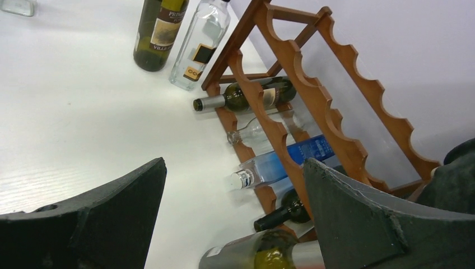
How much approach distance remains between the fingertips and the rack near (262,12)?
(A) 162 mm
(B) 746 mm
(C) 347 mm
(C)
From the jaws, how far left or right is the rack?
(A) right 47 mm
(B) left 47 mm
(A)
